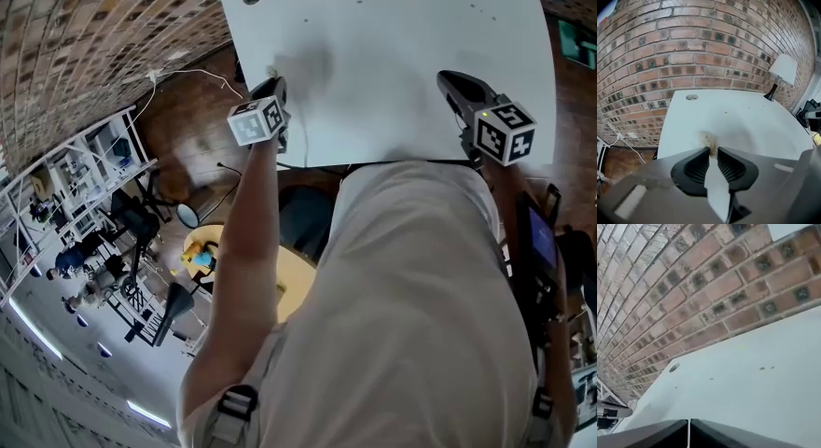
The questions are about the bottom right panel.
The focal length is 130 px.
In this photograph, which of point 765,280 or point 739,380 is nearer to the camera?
point 739,380

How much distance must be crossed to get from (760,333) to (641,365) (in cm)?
80.3

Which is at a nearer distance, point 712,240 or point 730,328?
point 712,240

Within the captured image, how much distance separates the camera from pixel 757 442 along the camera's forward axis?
0.213ft

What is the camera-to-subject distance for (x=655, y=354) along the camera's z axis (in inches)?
28.56

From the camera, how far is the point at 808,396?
0.165m

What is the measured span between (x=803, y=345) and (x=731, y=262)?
0.933 feet

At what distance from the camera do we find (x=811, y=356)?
8.79 inches

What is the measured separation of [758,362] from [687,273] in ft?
1.153

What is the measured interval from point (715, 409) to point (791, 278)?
38.1 centimetres

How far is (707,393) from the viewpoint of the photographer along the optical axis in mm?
296

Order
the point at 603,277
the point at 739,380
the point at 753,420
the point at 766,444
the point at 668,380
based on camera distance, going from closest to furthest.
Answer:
the point at 766,444 → the point at 753,420 → the point at 739,380 → the point at 668,380 → the point at 603,277

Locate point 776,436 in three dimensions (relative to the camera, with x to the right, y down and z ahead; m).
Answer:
(0.093, 0.127, 0.141)

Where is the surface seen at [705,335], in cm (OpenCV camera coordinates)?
(-1.2, -0.2, 53.8)

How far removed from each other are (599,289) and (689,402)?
31.15 inches

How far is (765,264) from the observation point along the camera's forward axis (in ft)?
1.144

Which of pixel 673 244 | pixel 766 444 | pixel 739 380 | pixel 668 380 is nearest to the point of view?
pixel 766 444

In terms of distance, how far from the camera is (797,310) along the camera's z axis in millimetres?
374

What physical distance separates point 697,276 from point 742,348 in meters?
0.270

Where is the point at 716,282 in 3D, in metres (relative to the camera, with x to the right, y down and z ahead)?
(0.026, -0.167, 0.421)

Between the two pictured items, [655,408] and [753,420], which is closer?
[753,420]

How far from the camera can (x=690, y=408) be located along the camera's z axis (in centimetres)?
28.1

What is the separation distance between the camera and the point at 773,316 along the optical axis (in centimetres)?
41.2
